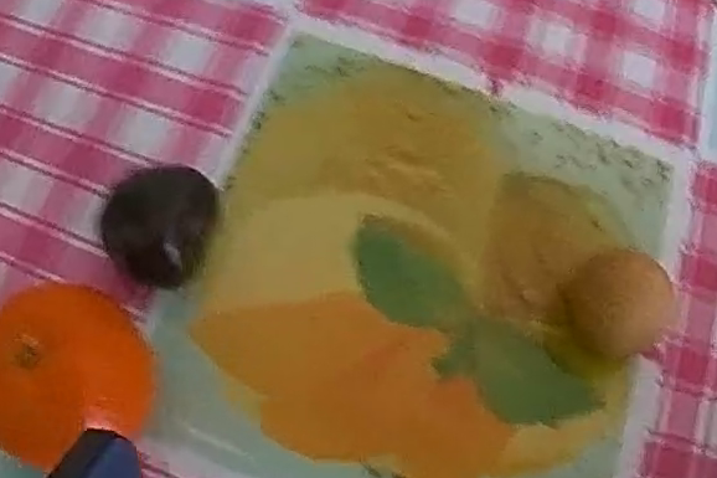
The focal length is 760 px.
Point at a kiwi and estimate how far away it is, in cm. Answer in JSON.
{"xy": [617, 304], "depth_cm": 17.0}
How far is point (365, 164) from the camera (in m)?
0.194
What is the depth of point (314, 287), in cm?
17.9
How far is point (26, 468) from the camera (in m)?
0.148
